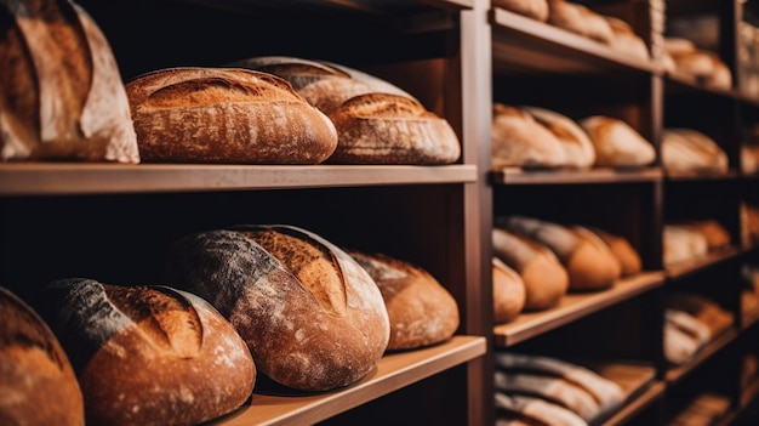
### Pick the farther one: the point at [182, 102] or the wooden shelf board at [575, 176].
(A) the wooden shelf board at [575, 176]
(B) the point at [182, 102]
(A) the wooden shelf board at [575, 176]

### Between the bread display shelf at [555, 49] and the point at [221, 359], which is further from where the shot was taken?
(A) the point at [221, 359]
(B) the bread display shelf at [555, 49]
(B) the bread display shelf at [555, 49]

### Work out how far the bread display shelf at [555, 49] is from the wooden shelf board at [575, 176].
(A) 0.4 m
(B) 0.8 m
(A) 0.4 m

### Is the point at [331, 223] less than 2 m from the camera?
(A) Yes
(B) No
(B) No

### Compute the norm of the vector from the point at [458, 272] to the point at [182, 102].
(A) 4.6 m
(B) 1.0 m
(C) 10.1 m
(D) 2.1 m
(B) 1.0 m

